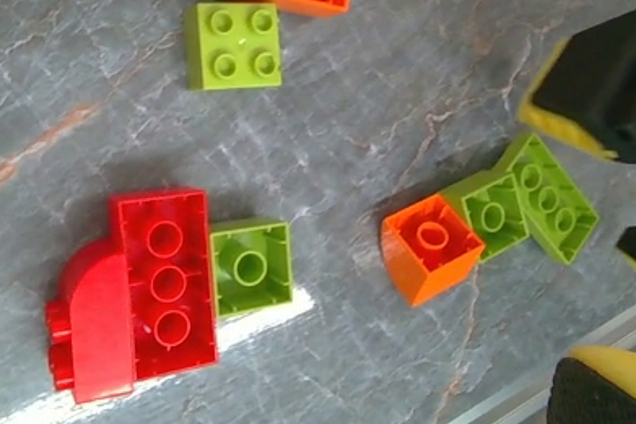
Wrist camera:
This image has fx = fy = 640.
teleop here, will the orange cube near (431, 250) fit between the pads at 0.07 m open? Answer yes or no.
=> Yes
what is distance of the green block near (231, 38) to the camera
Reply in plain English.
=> From where the picture was taken, the green block near (231, 38) is about 0.236 m away.
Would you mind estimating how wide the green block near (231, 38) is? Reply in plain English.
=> The estimated width of the green block near (231, 38) is 0.034 m.
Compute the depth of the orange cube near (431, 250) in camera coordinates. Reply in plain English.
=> The orange cube near (431, 250) sits 0.269 m from the camera.
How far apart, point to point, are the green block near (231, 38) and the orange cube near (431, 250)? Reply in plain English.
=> In the real scene, the green block near (231, 38) and the orange cube near (431, 250) are separated by 0.123 m, point to point.
